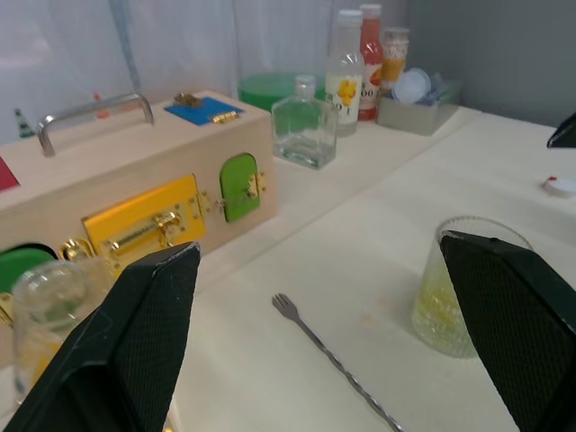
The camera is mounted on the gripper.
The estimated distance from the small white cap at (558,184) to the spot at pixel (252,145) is 0.415 metres.
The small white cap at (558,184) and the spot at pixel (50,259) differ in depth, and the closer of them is the spot at pixel (50,259).
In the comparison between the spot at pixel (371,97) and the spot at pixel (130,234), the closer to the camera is the spot at pixel (130,234).
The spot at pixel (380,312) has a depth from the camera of 0.328 metres.
